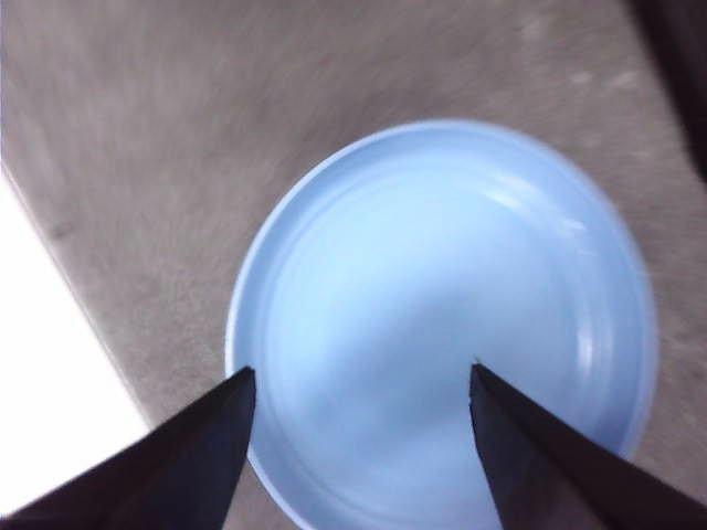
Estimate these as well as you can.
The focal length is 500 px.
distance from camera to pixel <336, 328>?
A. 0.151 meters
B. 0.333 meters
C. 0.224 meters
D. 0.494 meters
C. 0.224 meters
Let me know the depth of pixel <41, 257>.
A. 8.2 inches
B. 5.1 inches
A. 8.2 inches
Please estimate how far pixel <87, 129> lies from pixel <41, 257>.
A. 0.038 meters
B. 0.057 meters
B. 0.057 meters
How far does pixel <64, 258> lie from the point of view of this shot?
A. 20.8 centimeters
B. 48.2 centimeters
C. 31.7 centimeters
A. 20.8 centimeters
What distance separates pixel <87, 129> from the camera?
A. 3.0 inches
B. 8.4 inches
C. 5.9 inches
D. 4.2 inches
B. 8.4 inches
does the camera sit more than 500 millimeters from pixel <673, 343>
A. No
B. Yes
A. No
